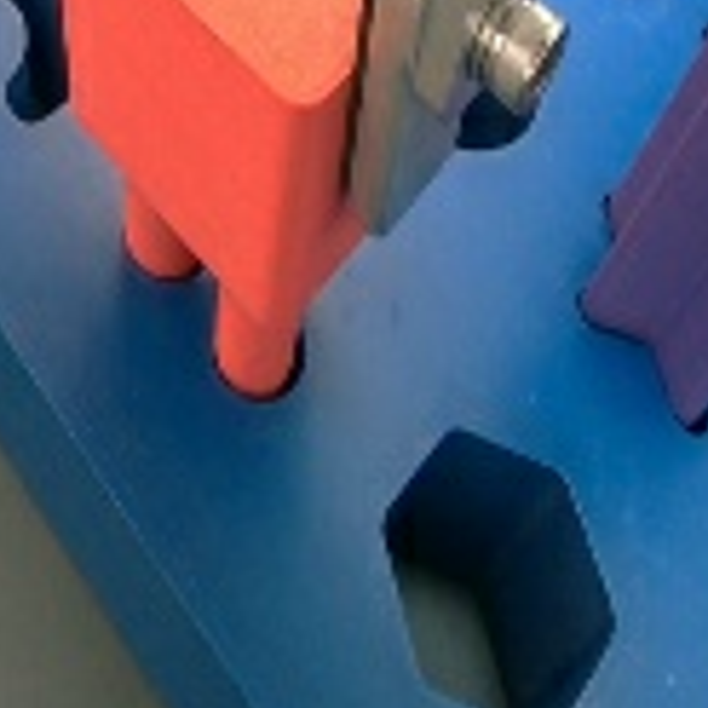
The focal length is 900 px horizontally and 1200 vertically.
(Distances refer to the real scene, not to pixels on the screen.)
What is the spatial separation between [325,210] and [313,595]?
5.3 centimetres

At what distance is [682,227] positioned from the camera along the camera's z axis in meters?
0.180

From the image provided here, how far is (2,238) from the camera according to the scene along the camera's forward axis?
0.570ft

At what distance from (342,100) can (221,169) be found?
0.076ft

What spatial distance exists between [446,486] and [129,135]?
0.090 m

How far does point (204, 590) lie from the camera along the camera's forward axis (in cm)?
15.8

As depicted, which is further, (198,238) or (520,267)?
(520,267)

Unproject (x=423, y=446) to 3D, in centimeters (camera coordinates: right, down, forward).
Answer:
(1.3, 1.3, 18.0)

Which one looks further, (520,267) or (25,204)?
(520,267)

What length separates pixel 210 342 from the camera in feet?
0.580

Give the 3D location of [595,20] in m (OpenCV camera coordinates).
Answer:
(0.063, -0.066, 0.243)

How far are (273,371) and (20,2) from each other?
12.2 centimetres

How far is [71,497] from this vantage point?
0.179 m

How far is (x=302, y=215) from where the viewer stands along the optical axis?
5.36 inches

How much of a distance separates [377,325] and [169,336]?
0.043 meters

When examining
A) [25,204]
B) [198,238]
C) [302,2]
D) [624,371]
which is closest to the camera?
[302,2]

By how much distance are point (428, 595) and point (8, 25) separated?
14.0cm

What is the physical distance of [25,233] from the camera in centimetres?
17.5

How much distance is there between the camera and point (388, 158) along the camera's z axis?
12.9 cm

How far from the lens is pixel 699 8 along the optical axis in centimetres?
25.5

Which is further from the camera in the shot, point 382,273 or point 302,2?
point 382,273

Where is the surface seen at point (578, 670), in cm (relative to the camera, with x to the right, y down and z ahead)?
(4.1, 4.4, 18.3)

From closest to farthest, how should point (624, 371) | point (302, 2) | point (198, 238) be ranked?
1. point (302, 2)
2. point (198, 238)
3. point (624, 371)
